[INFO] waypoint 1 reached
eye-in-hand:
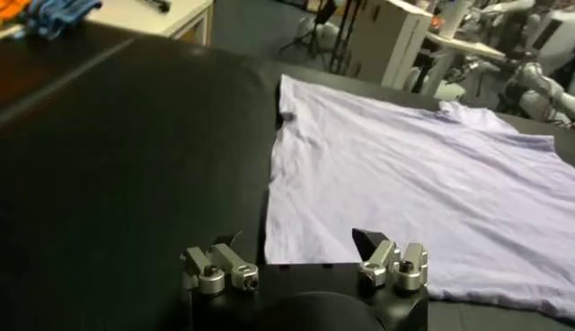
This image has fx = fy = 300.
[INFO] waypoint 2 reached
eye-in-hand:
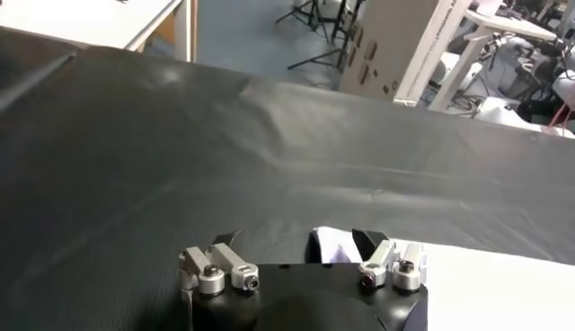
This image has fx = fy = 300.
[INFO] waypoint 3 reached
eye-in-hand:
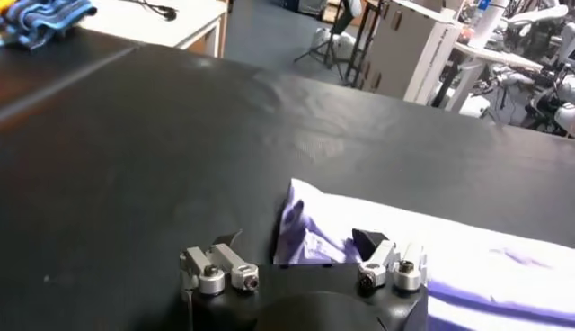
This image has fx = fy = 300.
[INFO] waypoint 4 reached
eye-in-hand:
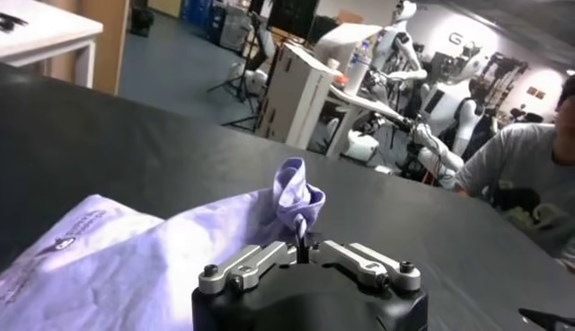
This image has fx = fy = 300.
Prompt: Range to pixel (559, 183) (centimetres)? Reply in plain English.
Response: Estimated at 81.6 centimetres.

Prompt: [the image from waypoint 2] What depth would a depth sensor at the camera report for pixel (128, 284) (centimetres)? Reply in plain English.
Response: Roughly 18.7 centimetres.

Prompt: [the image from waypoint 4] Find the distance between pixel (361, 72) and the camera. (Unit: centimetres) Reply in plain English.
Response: 141.4 centimetres, roughly.

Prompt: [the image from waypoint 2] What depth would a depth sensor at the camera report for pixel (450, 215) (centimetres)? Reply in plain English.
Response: Its depth is about 29.5 centimetres.

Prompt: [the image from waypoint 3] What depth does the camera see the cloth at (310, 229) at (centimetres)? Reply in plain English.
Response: I'd estimate 25.6 centimetres.

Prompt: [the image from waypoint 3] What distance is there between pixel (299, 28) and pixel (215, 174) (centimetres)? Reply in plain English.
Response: Straight line: 477.1 centimetres.

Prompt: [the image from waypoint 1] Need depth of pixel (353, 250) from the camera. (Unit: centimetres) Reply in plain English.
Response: 26.5 centimetres, roughly.

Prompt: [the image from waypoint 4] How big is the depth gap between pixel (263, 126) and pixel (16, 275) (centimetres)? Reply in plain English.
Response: The gap is 168.6 centimetres.

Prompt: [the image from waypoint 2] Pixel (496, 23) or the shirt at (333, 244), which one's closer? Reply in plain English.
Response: Closer: the shirt at (333, 244)

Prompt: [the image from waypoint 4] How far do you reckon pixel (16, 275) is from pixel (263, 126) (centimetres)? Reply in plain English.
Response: Best guess: 171.9 centimetres.

